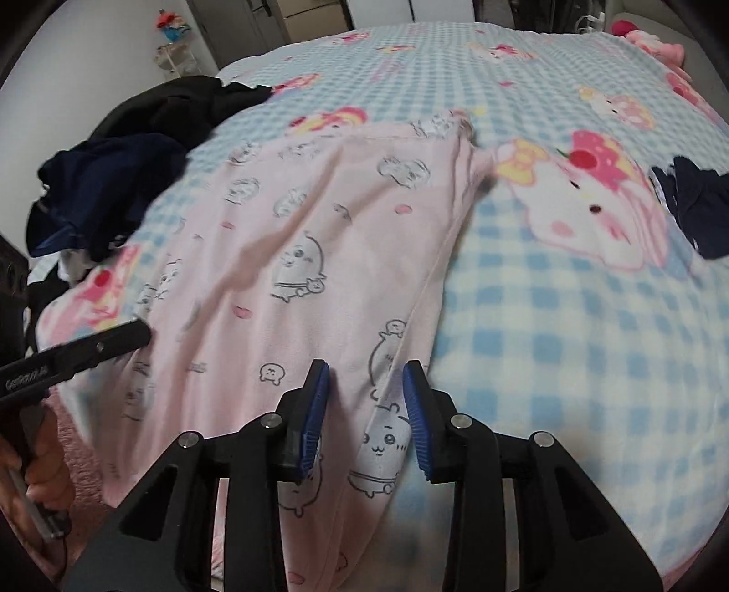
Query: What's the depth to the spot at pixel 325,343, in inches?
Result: 5.4 inches
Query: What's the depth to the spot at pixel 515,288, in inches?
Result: 5.1 inches
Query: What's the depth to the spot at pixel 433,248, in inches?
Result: 6.2 inches
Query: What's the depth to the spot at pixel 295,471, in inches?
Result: 2.5 inches
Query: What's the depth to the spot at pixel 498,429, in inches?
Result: 3.9 inches
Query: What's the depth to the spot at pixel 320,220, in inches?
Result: 7.4 inches
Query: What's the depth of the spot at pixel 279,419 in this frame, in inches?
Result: 3.1 inches
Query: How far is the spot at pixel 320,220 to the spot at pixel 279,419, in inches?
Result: 5.6 inches
